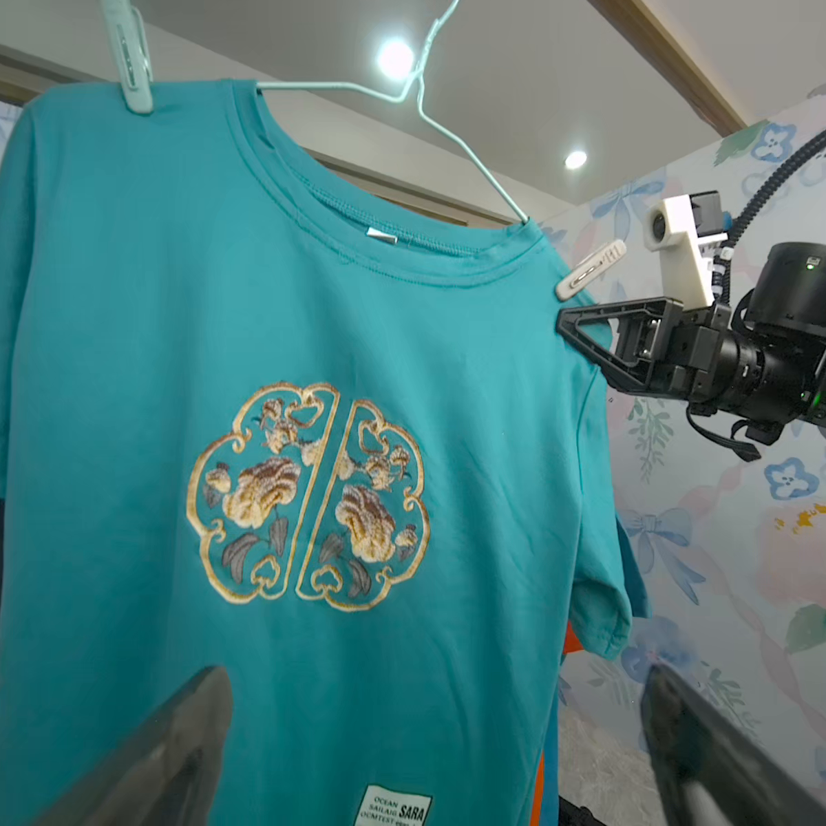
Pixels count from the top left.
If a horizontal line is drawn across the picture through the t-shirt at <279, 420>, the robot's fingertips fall below it.
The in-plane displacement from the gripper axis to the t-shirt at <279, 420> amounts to 9.7 cm to the left and 4.0 cm down.
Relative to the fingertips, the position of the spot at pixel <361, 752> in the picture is lower.
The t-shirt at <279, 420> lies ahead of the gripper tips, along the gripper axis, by 19.2 cm.
